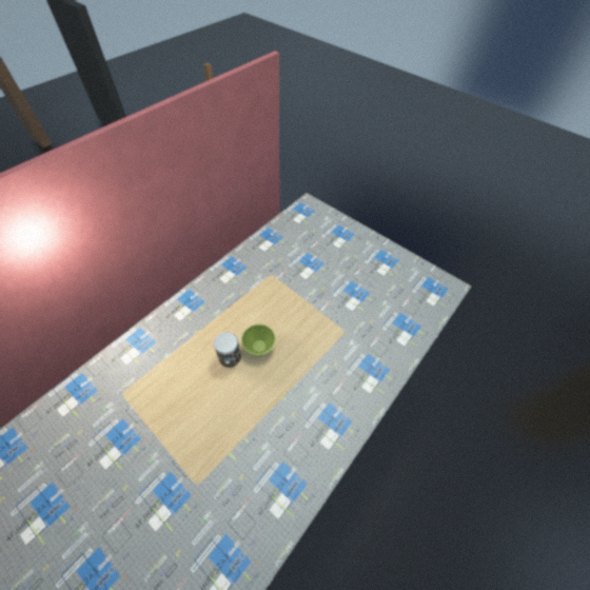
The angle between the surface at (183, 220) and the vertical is 0°.
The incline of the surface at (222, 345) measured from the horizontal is 1°.
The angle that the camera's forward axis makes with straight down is 35°.
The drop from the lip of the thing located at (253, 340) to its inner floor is 0.050 meters.
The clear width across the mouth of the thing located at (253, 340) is 0.104 meters.
